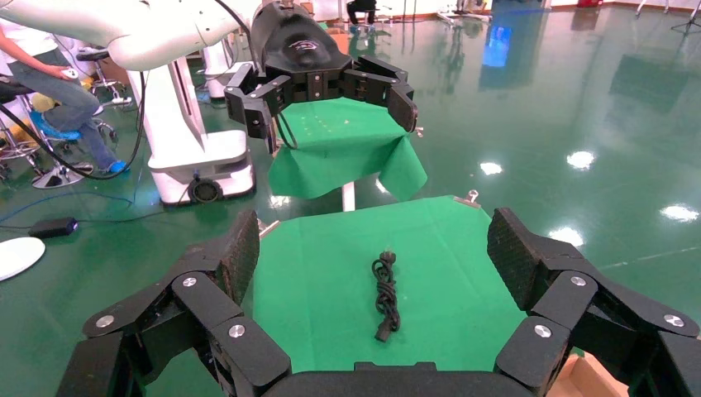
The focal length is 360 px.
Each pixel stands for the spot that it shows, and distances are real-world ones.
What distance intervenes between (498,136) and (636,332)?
2157mm

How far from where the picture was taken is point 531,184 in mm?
1676

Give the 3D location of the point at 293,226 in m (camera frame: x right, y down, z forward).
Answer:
(-0.133, 0.053, 0.818)

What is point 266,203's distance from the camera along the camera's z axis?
169.8cm

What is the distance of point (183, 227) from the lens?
1600 mm

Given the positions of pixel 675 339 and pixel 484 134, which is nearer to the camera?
pixel 675 339

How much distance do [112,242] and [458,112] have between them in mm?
2044

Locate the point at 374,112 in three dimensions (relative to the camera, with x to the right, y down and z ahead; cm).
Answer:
(7.9, -33.7, 134.4)

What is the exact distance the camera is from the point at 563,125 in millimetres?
2159

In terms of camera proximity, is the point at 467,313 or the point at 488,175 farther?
the point at 488,175

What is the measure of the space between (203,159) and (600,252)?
1658 mm

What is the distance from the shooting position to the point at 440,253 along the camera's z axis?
734mm

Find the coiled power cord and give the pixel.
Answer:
[385,295]

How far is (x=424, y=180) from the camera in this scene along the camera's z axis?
123.9 cm

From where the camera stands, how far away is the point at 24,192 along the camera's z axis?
1874 mm

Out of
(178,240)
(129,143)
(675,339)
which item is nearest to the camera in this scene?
(675,339)

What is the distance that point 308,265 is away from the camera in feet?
2.35

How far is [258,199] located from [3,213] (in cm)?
123.2
